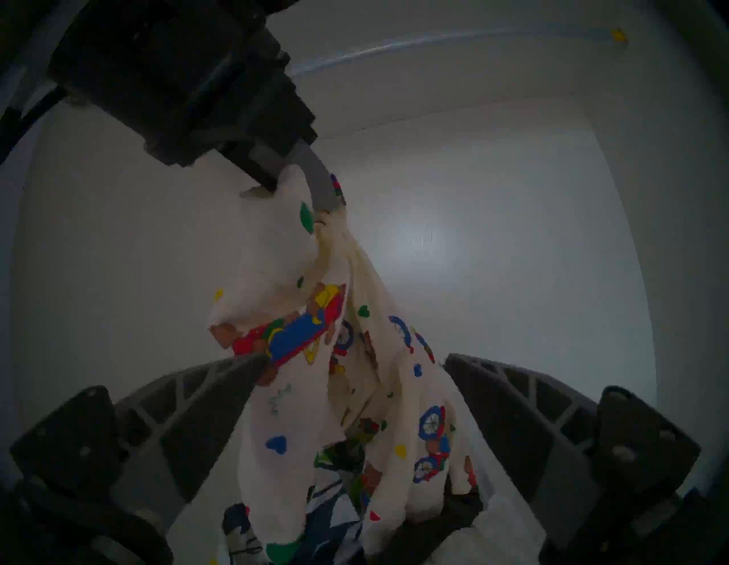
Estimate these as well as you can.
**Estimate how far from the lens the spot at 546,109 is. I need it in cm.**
62.3

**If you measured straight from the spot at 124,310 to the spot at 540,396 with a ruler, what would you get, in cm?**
50.0

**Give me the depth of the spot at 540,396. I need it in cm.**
7.3

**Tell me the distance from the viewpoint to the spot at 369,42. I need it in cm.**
42.3

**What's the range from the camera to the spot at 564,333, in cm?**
55.7

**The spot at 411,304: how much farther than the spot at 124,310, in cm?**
26.0

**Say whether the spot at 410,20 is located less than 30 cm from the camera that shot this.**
no

